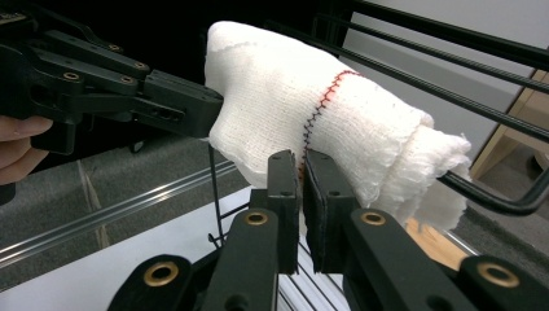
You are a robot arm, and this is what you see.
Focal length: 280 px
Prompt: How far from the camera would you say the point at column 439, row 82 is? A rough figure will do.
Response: It's about 1189 millimetres away.

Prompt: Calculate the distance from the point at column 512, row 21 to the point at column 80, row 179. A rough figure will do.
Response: They're about 1803 millimetres apart.

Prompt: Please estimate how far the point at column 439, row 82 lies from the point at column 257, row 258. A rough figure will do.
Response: Roughly 1381 millimetres in a straight line.

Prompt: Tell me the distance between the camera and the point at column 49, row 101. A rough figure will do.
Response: 115 millimetres, roughly.

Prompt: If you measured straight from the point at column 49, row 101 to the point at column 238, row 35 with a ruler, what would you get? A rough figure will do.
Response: About 86 millimetres apart.

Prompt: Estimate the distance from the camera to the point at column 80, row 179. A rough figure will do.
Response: 1285 millimetres from the camera.

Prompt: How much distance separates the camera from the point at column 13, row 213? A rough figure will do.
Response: About 1135 millimetres from the camera.

